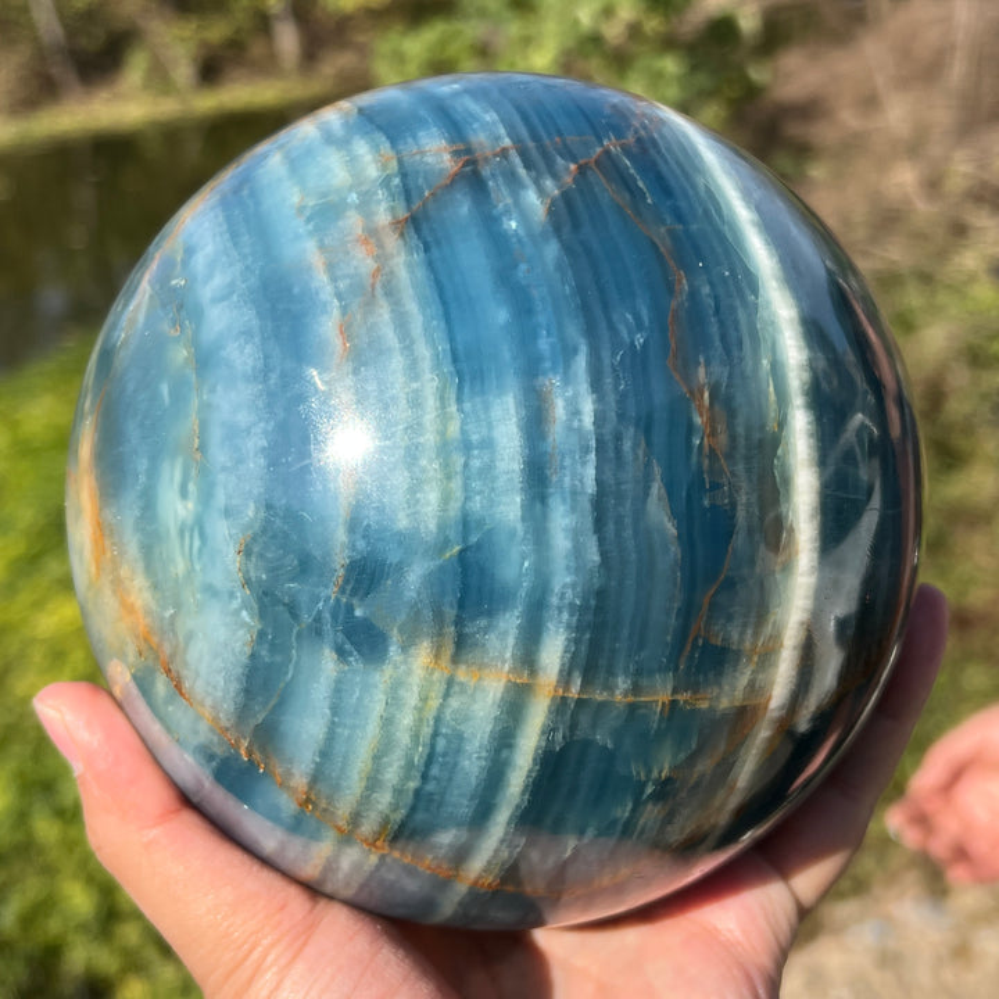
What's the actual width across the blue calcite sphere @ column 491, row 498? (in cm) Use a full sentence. The real-world width of the blue calcite sphere @ column 491, row 498 is close to 14.3cm.
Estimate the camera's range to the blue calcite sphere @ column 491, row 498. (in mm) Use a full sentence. The blue calcite sphere @ column 491, row 498 sits 257mm from the camera.
